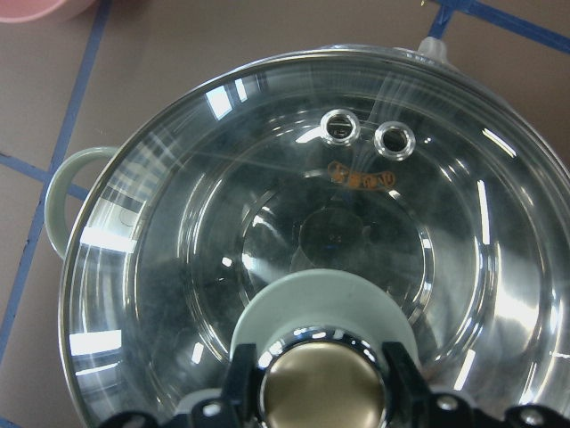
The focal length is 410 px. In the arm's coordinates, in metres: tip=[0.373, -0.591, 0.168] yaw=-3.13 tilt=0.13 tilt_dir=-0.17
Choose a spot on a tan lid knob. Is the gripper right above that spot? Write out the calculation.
Tan lid knob: pixel (325, 392)
Spot straight below the gripper: (318, 366)
Gap right in the image: about 0.004 m
Gap up in the image: about 0.004 m
Image right, in the arm's axes = (cos(yaw), sin(yaw)) = (cos(-3.13), sin(-3.13)) = (-1.000, -0.012)
Image up, in the arm's axes = (-sin(yaw), cos(yaw)) = (0.012, -1.000)
Move = gap right * image right + gap up * image up = 0.004 * (-1.000, -0.012) + 0.004 * (0.012, -1.000) = (-0.004, -0.004) m
Target = tip + move = (0.373, -0.591) + (-0.004, -0.004) = (0.369, -0.595) m
Distance to move = sqrt((-0.004)^2 + (-0.004)^2) = 0.006 m
Lined up (within 0.02 m)? 0.006 < 0.02, so yes
